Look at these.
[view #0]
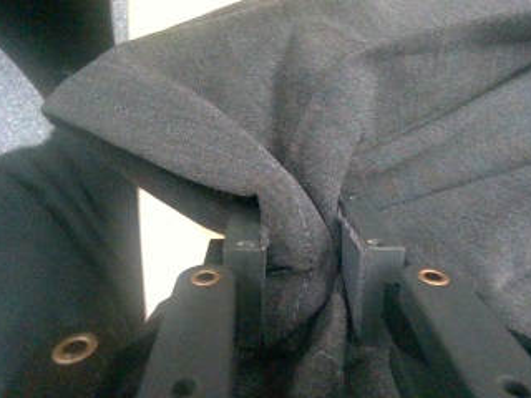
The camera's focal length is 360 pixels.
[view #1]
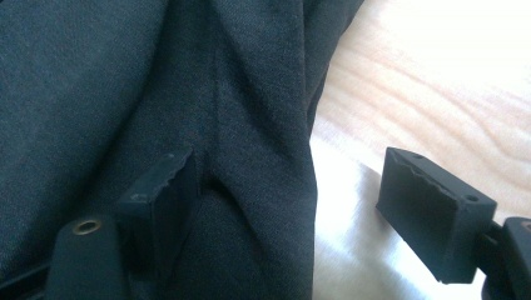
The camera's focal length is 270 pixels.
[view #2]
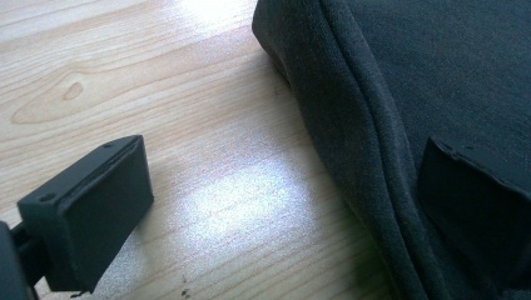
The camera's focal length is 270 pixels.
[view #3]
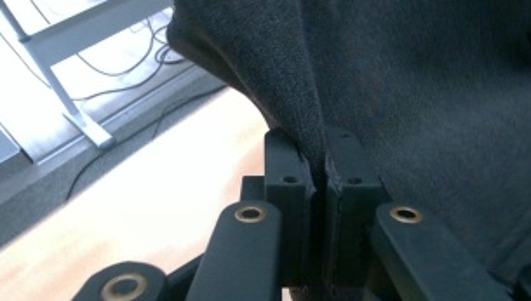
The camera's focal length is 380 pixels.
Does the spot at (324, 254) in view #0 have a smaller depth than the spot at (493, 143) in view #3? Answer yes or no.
Yes.
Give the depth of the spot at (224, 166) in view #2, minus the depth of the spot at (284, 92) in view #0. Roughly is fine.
-29 millimeters.
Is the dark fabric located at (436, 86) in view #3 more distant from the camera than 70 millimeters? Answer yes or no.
Yes.
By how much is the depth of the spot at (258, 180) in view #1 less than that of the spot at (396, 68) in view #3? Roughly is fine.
38 millimeters.
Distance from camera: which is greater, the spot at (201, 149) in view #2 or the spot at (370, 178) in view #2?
The spot at (201, 149) in view #2.
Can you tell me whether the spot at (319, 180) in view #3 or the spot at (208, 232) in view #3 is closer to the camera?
The spot at (319, 180) in view #3.
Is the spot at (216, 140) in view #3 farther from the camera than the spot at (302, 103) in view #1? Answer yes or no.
Yes.
